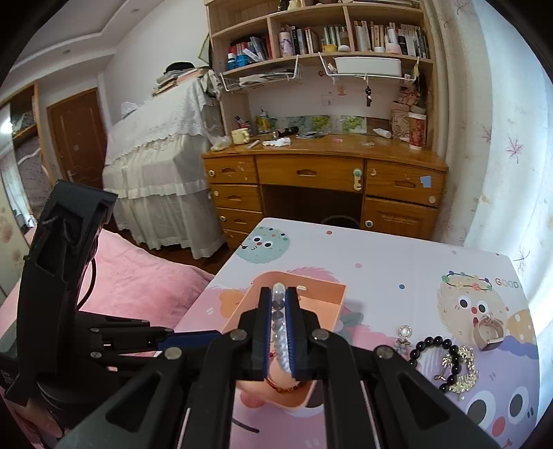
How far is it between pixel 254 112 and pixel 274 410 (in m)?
1.58

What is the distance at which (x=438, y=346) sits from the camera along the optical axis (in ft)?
0.68

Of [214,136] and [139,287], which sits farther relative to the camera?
[214,136]

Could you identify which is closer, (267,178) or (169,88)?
(267,178)

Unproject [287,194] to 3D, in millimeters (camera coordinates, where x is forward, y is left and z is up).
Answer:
(1182, -54, 244)

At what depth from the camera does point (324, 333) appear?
0.248ft

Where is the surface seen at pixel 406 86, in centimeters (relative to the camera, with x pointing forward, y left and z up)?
(75.2, -68.9, 80.7)

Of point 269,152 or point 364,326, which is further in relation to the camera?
point 269,152

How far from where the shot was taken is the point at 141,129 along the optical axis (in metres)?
1.22

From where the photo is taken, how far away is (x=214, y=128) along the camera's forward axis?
116.2 cm

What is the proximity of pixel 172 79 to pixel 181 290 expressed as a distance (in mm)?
1420

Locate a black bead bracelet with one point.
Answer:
(456,369)

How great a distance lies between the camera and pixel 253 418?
182 mm

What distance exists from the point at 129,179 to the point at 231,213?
948mm

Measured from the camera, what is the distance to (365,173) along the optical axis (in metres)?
0.76

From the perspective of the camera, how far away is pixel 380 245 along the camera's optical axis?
15.63 inches

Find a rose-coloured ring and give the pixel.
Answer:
(489,333)

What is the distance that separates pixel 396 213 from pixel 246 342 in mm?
891

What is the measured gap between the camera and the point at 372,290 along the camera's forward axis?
0.32 metres
